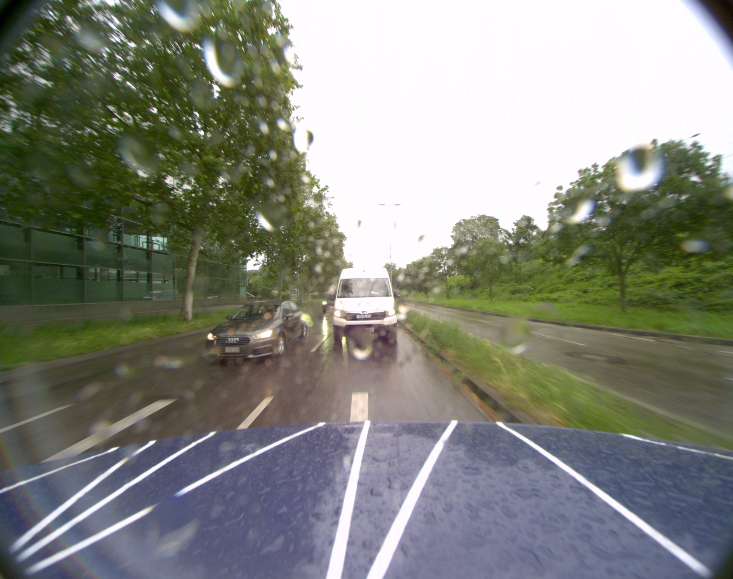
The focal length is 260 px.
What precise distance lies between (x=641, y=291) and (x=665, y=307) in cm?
370

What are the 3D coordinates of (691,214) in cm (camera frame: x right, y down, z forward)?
(1353, -326, 1075)

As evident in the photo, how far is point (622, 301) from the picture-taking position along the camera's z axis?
45.8ft

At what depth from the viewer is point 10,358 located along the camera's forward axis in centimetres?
666

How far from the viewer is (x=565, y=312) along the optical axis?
16.6 m

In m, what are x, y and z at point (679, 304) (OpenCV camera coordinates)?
(17.07, 0.63, 14.11)

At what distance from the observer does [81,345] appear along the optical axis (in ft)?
25.8

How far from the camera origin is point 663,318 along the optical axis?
39.8 feet

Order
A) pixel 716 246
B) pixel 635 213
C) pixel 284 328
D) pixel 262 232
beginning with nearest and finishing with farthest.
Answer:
pixel 284 328 < pixel 716 246 < pixel 635 213 < pixel 262 232

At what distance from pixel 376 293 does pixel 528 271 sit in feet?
109

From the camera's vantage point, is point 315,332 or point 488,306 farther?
point 488,306

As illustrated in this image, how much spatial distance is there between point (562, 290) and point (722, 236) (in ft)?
48.6

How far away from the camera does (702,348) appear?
805 cm

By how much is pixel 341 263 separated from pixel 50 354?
3503 centimetres

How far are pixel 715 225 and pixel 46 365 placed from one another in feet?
78.7

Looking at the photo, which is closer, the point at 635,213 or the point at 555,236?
the point at 635,213

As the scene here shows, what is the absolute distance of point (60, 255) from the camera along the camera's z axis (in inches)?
937

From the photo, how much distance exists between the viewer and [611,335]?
10.4 metres

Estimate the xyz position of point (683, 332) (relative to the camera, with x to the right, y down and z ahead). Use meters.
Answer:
(11.50, 1.45, 9.39)

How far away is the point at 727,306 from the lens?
39.8 ft

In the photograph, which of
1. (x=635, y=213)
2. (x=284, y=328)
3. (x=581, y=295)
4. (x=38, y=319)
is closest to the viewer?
(x=284, y=328)

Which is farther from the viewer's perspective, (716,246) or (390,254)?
(390,254)

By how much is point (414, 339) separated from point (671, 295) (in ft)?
59.1
